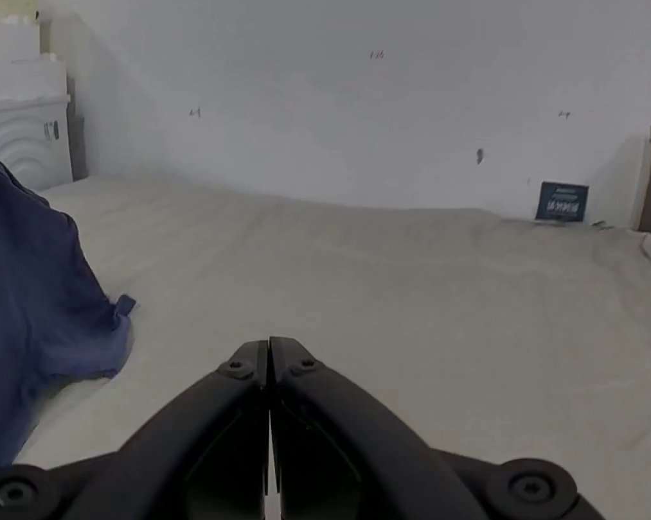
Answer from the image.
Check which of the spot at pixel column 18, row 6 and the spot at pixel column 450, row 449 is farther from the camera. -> spot at pixel column 18, row 6
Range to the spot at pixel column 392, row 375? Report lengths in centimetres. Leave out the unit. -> 45.9
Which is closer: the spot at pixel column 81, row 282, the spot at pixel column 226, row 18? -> spot at pixel column 81, row 282
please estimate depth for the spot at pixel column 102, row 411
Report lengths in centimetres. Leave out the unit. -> 34.8
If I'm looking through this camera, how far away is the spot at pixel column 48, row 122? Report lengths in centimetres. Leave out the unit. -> 106.8
